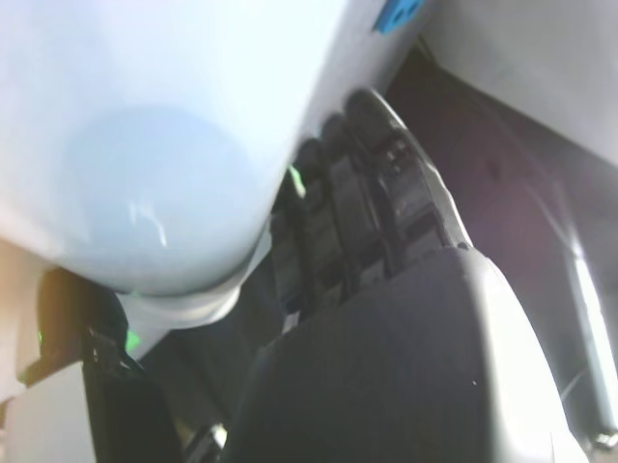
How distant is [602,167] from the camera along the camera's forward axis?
0.380m

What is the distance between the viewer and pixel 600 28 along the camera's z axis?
276 millimetres

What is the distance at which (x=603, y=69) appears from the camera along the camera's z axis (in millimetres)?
300

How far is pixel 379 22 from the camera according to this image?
22.3 cm

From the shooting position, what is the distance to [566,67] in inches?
12.60

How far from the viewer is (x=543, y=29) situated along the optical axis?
0.308m
